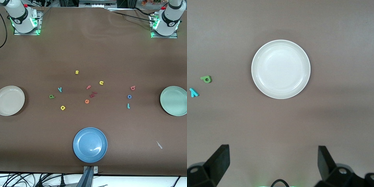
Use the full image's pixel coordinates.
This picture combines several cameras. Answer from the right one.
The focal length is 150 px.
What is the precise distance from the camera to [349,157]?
0.62m

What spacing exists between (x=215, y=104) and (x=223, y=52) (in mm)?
195

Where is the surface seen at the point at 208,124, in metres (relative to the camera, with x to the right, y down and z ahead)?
(-0.274, 0.119, 0.581)

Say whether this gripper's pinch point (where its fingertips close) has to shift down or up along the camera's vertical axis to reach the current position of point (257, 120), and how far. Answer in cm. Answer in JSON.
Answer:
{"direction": "down", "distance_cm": 4.1}

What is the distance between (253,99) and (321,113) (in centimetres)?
25.9

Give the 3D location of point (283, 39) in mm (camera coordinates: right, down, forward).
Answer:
(9, -181, 505)

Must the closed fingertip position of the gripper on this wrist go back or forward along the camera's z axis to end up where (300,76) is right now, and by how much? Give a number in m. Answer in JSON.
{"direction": "forward", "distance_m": 0.364}

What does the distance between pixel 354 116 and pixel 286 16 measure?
0.44 m

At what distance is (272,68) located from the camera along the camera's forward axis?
52.4 centimetres

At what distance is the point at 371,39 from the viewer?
50.4 cm

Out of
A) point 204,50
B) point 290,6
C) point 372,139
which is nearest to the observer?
point 290,6

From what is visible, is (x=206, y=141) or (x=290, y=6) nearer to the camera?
(x=290, y=6)

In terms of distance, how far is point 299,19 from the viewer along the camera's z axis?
0.49 m

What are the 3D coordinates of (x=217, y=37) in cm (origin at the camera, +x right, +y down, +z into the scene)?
(-20.8, -18.5, 50.3)

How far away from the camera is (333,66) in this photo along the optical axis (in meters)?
0.53

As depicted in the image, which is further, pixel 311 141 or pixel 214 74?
pixel 311 141

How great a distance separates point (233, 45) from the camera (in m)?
0.51

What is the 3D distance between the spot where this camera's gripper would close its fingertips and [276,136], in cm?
44.4

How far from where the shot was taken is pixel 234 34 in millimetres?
501

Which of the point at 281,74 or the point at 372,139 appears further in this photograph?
the point at 372,139

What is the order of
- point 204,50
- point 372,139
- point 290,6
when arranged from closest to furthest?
1. point 290,6
2. point 204,50
3. point 372,139

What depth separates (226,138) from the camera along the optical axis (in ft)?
1.96

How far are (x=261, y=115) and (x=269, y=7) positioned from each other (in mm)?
372

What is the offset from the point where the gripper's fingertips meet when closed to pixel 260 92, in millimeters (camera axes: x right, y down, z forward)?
(-67, -62, 387)

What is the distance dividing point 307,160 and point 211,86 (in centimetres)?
47.5

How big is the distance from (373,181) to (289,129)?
19.85 inches

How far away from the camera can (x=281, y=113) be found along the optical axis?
1.869 ft
